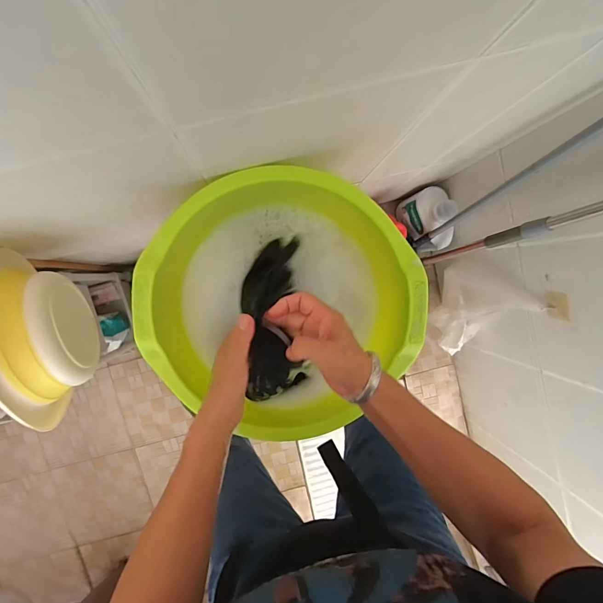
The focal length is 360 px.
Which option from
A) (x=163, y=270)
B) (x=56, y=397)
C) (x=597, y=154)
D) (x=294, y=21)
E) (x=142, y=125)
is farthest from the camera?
(x=597, y=154)

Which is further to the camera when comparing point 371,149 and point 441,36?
point 371,149

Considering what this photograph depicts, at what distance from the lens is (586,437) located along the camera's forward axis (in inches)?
30.95

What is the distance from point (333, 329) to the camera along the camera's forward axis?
1.327 ft

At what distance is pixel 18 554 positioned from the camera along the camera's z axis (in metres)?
1.20

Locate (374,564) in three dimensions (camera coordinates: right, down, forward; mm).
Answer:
(57, 209, 285)

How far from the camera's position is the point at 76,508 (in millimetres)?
1236

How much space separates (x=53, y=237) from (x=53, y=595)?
146.6cm

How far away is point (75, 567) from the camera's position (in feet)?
4.11

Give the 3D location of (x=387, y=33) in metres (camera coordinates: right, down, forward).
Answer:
(0.092, -0.292, 0.414)

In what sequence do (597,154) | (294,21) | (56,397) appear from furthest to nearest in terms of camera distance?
(597,154)
(56,397)
(294,21)

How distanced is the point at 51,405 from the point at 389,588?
563mm

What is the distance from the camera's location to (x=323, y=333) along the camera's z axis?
40.4cm

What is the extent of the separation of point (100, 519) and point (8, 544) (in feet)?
0.99

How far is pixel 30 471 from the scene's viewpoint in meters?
1.20

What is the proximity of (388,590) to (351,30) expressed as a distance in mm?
540

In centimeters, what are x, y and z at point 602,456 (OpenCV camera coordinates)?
(60.5, 31.4, 75.6)

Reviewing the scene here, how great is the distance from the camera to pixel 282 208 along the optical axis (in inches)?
24.92

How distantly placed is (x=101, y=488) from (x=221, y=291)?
109.6 cm

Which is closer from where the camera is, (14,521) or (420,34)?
(420,34)

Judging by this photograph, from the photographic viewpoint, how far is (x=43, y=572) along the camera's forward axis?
4.022 feet

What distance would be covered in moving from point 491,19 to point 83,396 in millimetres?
1362

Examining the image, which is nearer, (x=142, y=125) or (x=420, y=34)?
(x=142, y=125)
